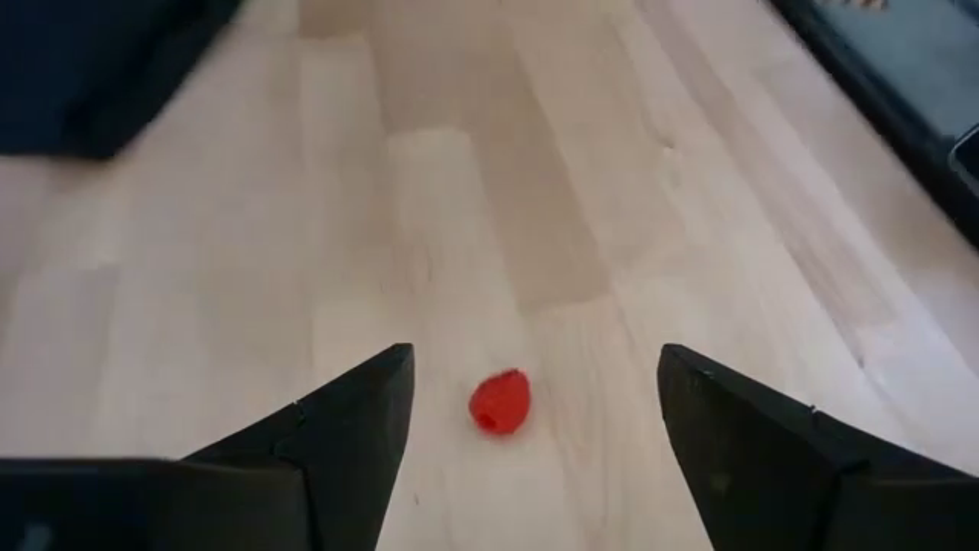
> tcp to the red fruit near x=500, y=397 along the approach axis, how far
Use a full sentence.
The fingertips would draw even with the red fruit near x=500, y=397 after a forward move of 0.068 meters.
